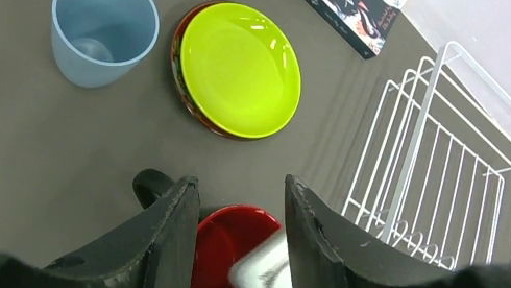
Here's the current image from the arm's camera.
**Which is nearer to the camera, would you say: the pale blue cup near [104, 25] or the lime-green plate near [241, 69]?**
I'd say the pale blue cup.

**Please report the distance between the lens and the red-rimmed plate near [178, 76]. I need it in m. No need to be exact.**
Around 0.40 meters.

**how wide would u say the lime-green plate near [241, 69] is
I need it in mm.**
It measures about 150 millimeters.

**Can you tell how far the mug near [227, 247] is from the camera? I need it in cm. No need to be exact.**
Somewhere near 39 centimeters.

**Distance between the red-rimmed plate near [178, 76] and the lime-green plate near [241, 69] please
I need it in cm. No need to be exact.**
Straight line: 8 centimeters.

